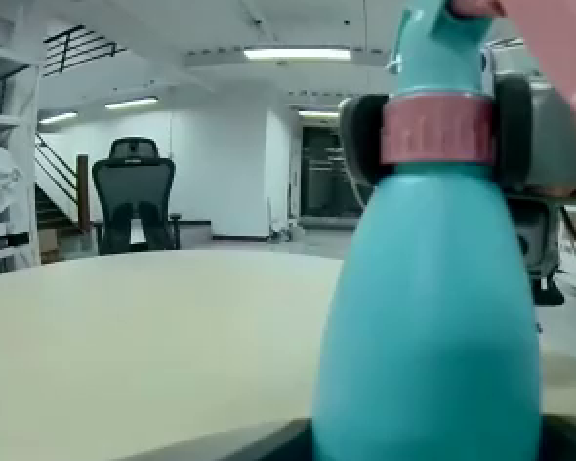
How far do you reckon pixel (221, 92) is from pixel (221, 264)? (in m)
5.625 meters
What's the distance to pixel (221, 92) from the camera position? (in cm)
551.4 centimeters
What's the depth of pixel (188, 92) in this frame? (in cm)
563.8 centimeters
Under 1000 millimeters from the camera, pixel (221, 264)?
yes
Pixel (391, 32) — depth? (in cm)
313.8 centimeters
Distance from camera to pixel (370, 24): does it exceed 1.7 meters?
yes
